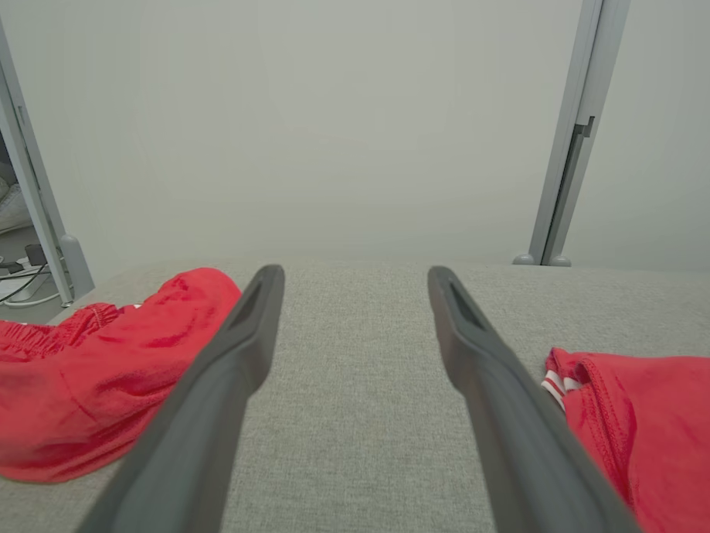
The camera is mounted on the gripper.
What's the 3D distance the spot at pixel (386, 254) to the garment at pixel (708, 440) in meters?
0.595 m

Which is closest to the camera between the garment at pixel (708, 440) and the spot at pixel (386, 254)?
The garment at pixel (708, 440)

Measure how far the spot at pixel (394, 480) and the spot at pixel (535, 46) are from each other. [meters]
0.632 m

Which is closer: the spot at pixel (394, 480), the spot at pixel (535, 46)?
The spot at pixel (394, 480)

